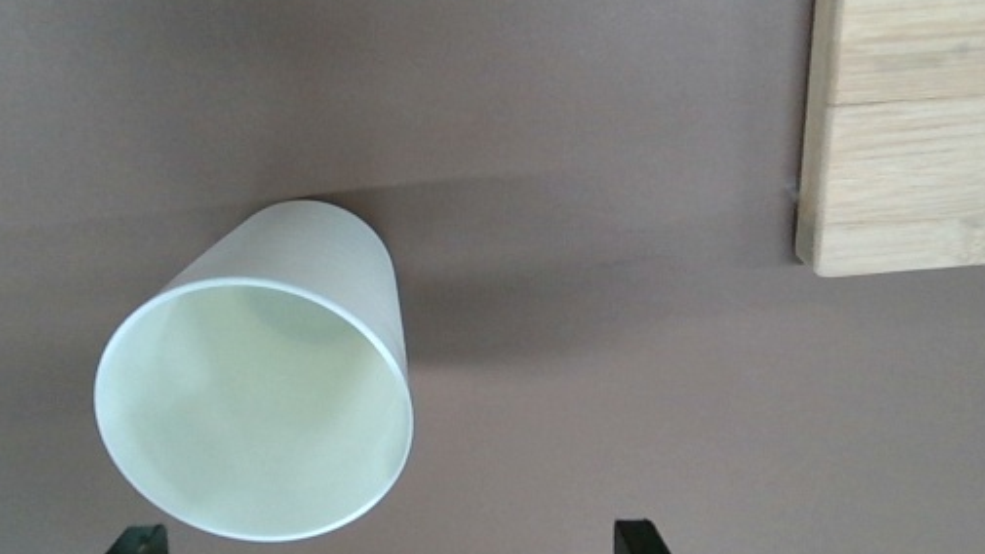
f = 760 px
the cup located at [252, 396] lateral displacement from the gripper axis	left: 4.5 cm
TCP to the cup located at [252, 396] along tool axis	6.3 cm
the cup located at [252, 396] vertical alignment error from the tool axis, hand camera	up: 1.1 cm
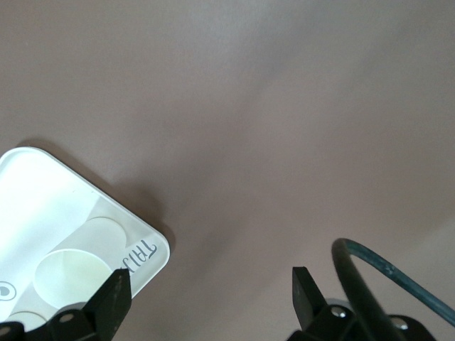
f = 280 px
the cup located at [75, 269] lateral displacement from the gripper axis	left: 16.1 cm
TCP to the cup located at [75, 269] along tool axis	13.7 cm
